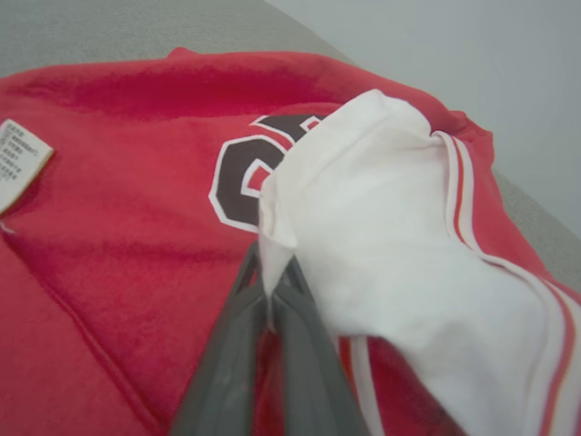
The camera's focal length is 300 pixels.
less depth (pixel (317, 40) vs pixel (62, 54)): Pixel (62, 54)
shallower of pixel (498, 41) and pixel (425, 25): Pixel (498, 41)
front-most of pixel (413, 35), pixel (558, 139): Pixel (558, 139)
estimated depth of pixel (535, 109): 35.3 centimeters
